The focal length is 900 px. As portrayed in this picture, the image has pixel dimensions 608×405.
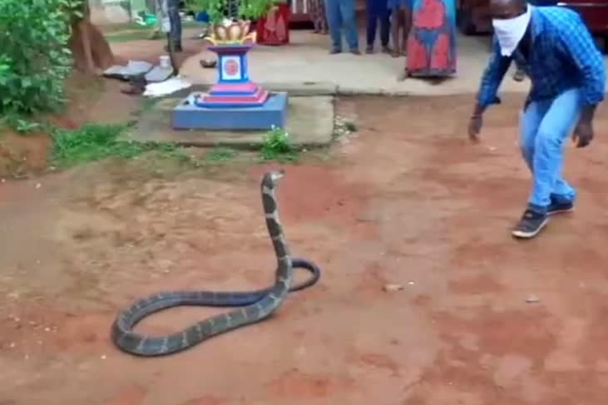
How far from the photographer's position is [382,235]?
4.96m

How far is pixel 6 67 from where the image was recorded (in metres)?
6.16

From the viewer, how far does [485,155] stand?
21.4 feet

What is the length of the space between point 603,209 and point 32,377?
3413 mm

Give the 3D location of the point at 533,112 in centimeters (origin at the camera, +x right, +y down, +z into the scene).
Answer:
(125, -49, 489)

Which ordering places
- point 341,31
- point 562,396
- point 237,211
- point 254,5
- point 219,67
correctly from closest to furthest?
point 562,396
point 237,211
point 219,67
point 254,5
point 341,31

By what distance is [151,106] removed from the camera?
7795 millimetres

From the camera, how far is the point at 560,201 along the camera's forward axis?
5.14 meters

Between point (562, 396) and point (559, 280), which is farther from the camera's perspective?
point (559, 280)

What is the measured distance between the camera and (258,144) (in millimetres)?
6614

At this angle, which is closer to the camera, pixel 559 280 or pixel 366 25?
pixel 559 280

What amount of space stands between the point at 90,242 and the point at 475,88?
4.83 m

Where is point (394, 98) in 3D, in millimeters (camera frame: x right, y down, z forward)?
(847, -971, 8392)

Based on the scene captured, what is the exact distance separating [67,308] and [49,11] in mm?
3566

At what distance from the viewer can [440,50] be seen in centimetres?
875

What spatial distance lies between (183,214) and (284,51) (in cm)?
575

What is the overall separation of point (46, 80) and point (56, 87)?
25 centimetres

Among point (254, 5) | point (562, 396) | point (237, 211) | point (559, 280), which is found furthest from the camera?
point (254, 5)

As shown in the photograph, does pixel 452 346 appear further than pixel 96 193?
No

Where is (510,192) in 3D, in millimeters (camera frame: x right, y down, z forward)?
(1293, -63, 5639)

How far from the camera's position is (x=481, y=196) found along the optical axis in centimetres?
559

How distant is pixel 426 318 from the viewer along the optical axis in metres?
3.97

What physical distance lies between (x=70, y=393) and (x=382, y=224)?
2.27 m
